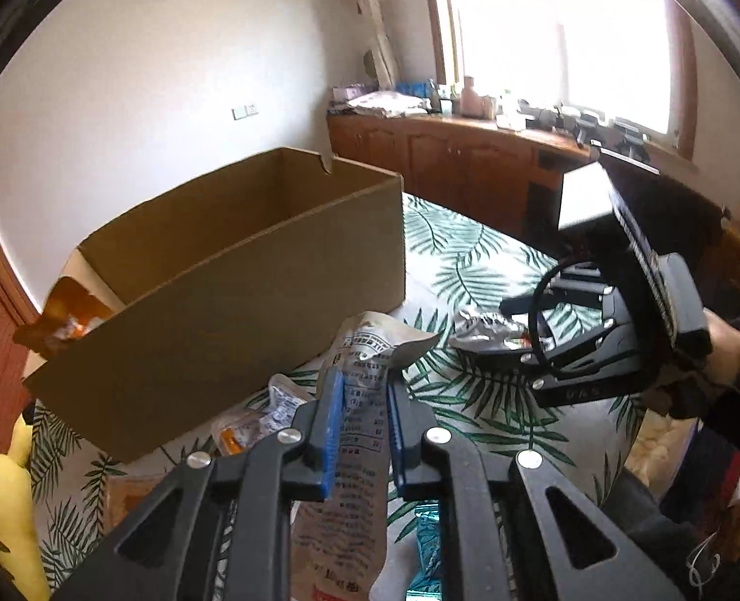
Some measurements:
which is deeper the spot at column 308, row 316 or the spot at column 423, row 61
The spot at column 423, row 61
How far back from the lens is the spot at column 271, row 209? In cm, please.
Around 37.7 cm
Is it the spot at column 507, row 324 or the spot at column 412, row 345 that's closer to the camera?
The spot at column 412, row 345
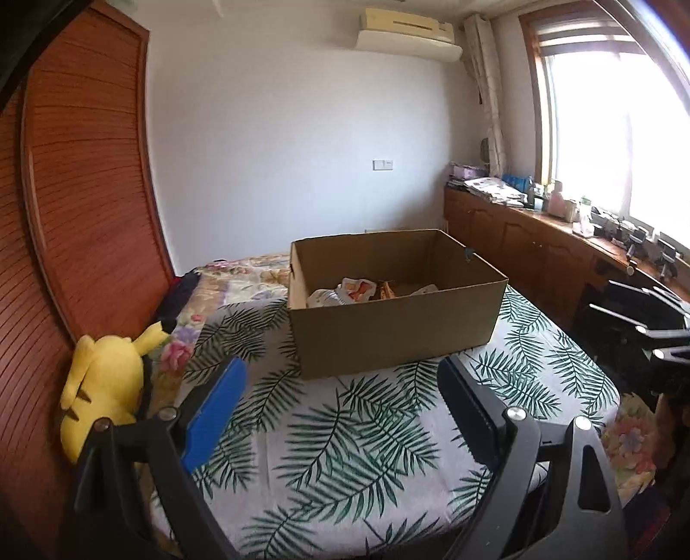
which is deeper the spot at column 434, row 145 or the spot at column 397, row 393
The spot at column 434, row 145
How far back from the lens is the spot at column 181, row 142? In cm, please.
Around 159.0 cm
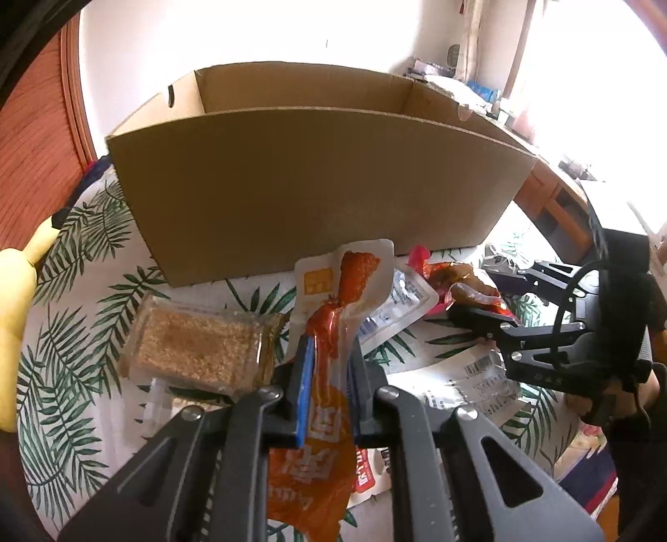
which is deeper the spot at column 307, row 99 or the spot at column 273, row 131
The spot at column 307, row 99
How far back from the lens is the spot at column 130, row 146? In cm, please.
Around 7.7 cm
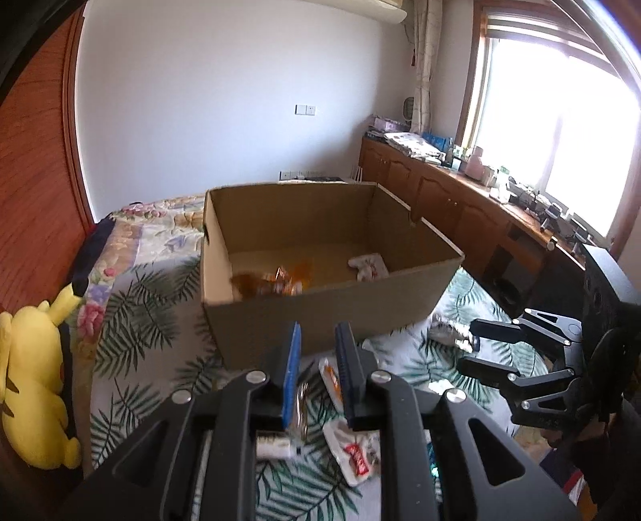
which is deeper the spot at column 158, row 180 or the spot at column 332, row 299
The spot at column 158, row 180
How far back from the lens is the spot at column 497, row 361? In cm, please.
Around 29.2 cm
